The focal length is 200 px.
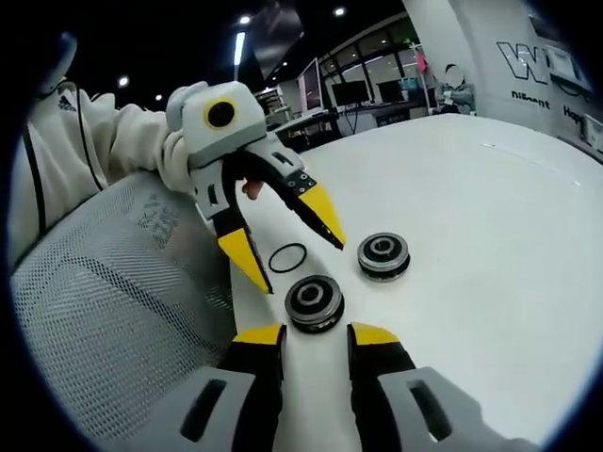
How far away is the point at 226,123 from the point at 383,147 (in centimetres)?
40.8

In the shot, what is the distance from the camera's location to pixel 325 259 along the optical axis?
0.191 meters

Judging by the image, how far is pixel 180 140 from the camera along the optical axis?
19.0cm

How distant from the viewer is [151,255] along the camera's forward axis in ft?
0.518

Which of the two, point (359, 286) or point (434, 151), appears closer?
point (359, 286)

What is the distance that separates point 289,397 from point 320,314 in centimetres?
6.2

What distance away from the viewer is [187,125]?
12.1 cm

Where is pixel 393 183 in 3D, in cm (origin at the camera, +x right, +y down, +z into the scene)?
(12.4, -7.1, 27.4)

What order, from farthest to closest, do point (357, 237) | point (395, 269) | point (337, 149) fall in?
point (337, 149) > point (357, 237) > point (395, 269)

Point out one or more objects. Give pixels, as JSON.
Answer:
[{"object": "loose rubber ring", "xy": [287, 257]}]

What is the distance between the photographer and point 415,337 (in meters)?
0.101

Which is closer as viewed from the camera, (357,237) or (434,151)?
(357,237)

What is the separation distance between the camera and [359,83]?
218.7cm

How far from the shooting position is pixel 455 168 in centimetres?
25.7

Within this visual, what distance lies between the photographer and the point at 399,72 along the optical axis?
2436 millimetres

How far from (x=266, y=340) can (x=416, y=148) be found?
1.511 feet

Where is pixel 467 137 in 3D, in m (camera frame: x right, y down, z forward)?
(0.425, -0.252, 0.368)

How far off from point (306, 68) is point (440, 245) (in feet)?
3.022
